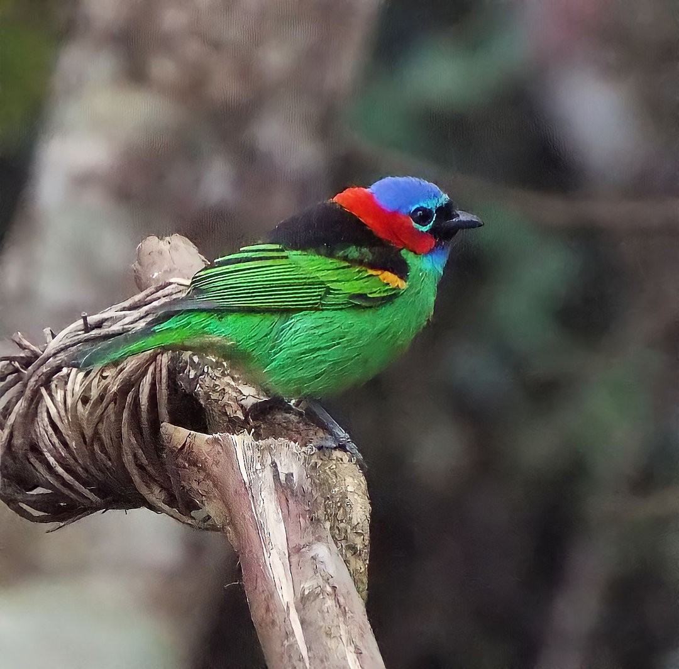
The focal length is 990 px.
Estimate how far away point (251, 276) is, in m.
0.30
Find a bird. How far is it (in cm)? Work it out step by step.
Pixel: (314, 292)
Edges: (77, 366), (481, 221)
Size in the image = sqrt((481 - 77)^2 + (366 - 221)^2) = 429 px
Actual size: about 13.1 cm
Depth = focal length * actual size / size in the image = 990 * 13.1 / 429 = 30.2 cm
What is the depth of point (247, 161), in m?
0.32
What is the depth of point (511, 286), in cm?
30.9
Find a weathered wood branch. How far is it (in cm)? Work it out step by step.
Pixel: (281, 543)
Edges: (225, 435), (347, 666)
Size in the image = sqrt((347 - 225)^2 + (666 - 435)^2) = 261 px
Actual size: about 6.6 cm
Depth = focal length * actual size / size in the image = 990 * 6.6 / 261 = 25.0 cm
